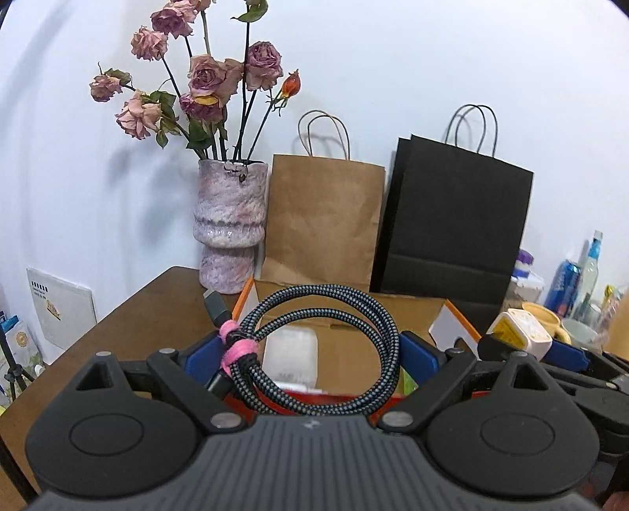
Query: Checking: how far is the point at 503,190 from my camera right now in m? No need to be exact. Reply in plain English.
Result: The depth of the point at 503,190 is 0.42 meters.
Query: At what distance from the camera does the point at 341,153 appear in m? No need to be exact. Reply in plain English.
Result: The depth of the point at 341,153 is 0.53 meters.
Query: If I drew a straight line from the point at 385,143 to the point at 245,242, how long would it be in m? No need to be exact. Reply in plain English.
Result: The point at 385,143 and the point at 245,242 sit about 0.32 meters from each other.
